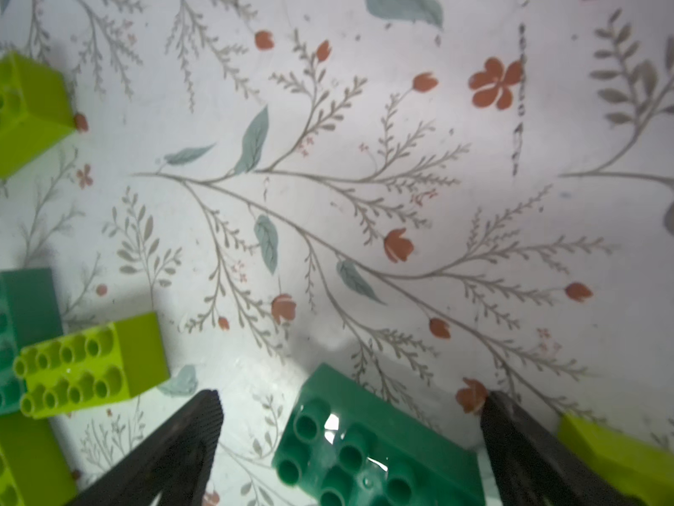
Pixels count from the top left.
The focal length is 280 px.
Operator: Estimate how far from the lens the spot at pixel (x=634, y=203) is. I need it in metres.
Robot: 0.081
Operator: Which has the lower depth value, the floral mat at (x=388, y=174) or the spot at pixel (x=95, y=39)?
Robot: floral mat at (x=388, y=174)
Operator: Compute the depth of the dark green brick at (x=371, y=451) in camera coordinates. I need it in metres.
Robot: 0.089
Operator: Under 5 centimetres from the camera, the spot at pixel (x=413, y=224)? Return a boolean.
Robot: False
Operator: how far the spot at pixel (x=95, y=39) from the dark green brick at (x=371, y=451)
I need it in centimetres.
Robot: 21.7
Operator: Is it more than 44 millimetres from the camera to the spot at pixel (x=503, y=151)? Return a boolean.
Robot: True
